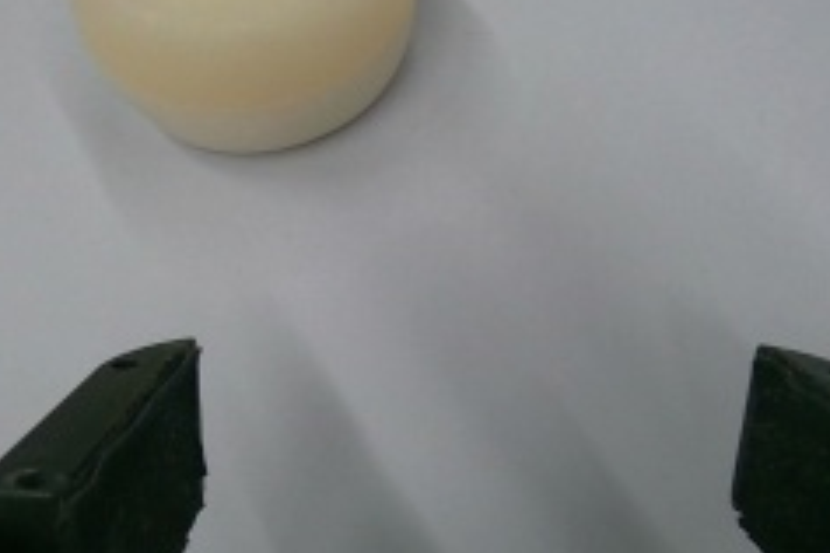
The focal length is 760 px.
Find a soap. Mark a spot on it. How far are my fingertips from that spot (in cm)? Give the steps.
Where the fingertips would meet: at (454, 387), depth ≈ 11.2 cm
Soap: at (243, 5), depth ≈ 12.8 cm
Ahead = object depth - fingertip depth = 12.8 - 11.2 = 1.6 cm
Right of the fingertips ≈ -3.4 cm
Down from the fingertips ≈ -6.3 cm
Straight-line distance = √(ahead² + right² + down²) = √(1.6² + (-3.4)² + (-6.3)²) = 7.3 cm
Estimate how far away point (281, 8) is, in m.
0.128
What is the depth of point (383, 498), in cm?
12.9
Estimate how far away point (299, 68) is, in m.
0.133
